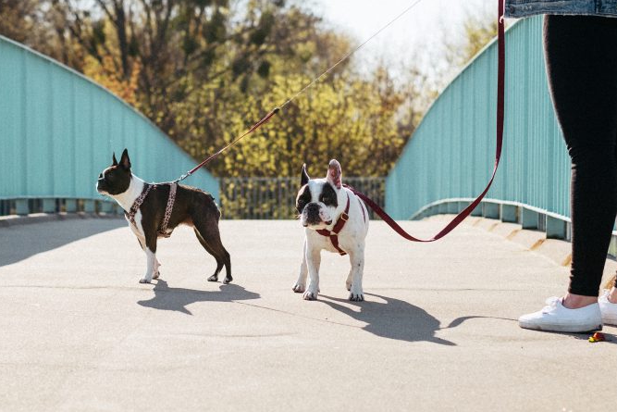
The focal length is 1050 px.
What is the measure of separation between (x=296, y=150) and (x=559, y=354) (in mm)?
29008

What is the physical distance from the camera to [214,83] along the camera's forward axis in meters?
37.4

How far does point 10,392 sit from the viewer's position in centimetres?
285

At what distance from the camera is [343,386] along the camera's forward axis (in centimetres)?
295

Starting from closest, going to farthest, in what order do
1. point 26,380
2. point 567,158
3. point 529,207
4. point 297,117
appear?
point 26,380 → point 567,158 → point 529,207 → point 297,117

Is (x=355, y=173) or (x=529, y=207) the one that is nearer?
(x=529, y=207)

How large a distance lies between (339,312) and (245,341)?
0.88 meters

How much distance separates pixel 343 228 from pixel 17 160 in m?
6.56

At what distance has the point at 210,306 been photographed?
4598 mm

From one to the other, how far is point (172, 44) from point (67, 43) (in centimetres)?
376

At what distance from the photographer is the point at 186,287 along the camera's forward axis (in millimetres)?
5416

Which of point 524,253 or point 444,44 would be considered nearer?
point 524,253

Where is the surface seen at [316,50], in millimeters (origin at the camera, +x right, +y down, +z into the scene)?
(315, -5884, 39749)

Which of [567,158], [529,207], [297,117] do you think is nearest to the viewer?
[567,158]

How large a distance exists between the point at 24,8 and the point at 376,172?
1191cm

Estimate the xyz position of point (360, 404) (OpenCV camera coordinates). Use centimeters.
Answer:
(13, 51, 274)

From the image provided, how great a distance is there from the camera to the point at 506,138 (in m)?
8.91

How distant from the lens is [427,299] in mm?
4894

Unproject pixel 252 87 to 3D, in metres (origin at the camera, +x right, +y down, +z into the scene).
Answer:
(-2.00, -4.21, 37.24)

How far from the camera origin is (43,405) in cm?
269

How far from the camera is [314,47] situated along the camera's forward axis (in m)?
37.7

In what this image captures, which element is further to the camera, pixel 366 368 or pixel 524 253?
pixel 524 253

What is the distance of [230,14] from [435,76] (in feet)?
24.7
